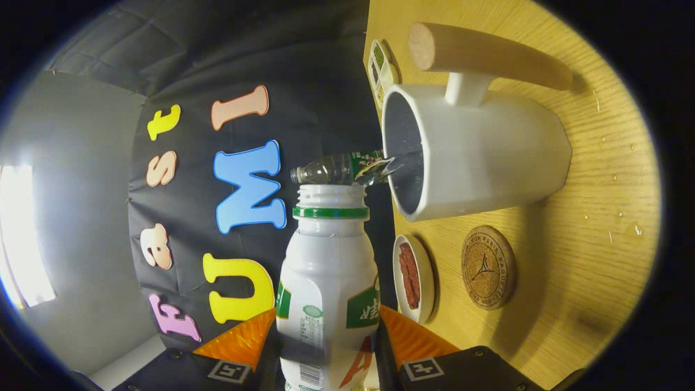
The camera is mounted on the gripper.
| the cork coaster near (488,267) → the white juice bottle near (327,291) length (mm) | 142 |
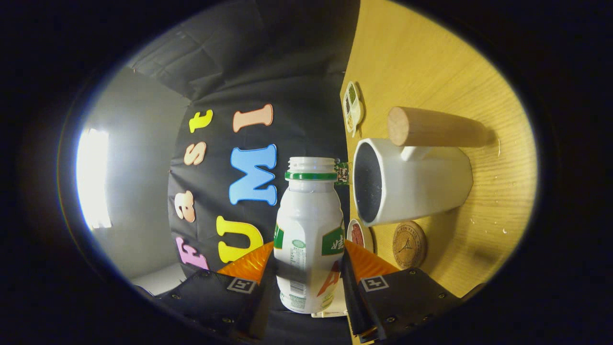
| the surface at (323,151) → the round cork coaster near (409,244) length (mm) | 727 |
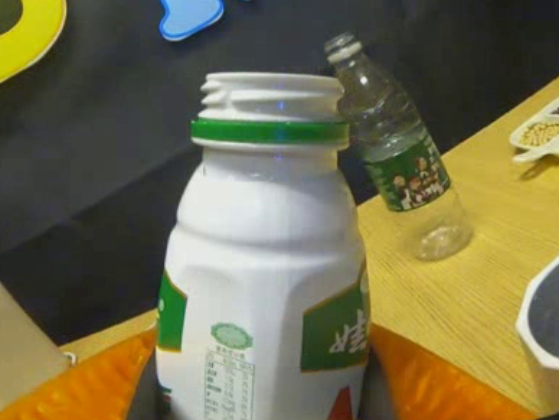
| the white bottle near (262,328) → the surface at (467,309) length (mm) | 210 |
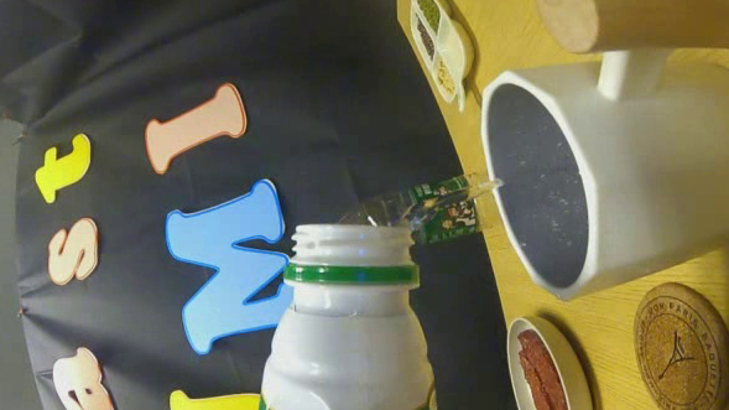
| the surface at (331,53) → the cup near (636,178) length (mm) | 968 |
